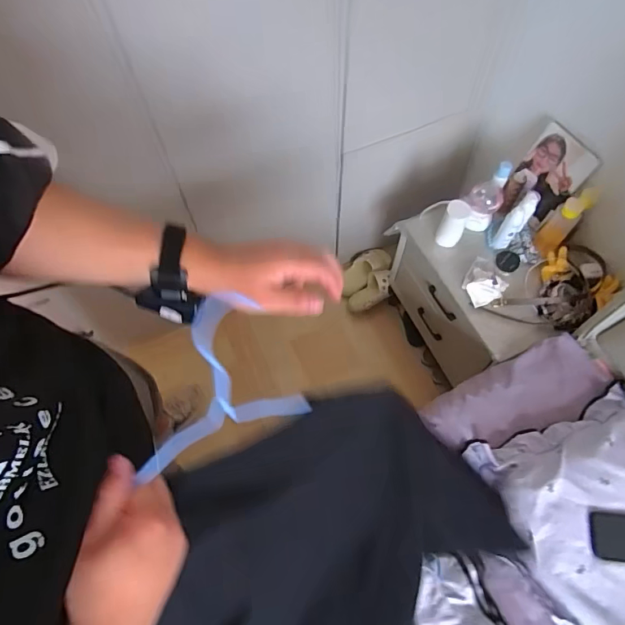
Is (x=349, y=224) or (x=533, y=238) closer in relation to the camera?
(x=533, y=238)

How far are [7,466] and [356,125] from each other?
1.122 metres

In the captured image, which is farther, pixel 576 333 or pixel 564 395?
pixel 576 333

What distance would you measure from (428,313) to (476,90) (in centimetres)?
63.6

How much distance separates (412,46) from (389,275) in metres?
0.738

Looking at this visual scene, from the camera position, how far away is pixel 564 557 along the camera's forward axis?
808 mm

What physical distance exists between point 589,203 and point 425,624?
981mm

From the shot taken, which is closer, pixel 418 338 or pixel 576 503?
pixel 576 503

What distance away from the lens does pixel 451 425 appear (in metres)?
0.951

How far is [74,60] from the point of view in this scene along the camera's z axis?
1.917 ft

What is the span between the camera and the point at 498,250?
3.977 feet

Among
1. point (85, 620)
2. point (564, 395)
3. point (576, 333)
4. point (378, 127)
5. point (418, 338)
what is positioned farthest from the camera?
point (418, 338)

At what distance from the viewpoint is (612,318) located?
37.62 inches

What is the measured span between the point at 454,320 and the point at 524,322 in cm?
18.6

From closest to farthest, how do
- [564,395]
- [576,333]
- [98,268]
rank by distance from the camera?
[98,268] < [564,395] < [576,333]

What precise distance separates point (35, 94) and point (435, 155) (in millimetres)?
1075

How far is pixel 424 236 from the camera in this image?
1.218m

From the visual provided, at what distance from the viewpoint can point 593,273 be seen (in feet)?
3.827

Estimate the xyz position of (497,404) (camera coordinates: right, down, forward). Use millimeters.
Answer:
(411, 206, 976)

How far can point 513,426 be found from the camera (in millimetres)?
970

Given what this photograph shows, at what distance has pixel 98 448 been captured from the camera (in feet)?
1.324

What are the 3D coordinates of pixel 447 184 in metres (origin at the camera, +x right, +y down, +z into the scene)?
(0.477, -0.453, 1.550)

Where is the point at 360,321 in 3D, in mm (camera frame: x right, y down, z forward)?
(181, 35, 1640)
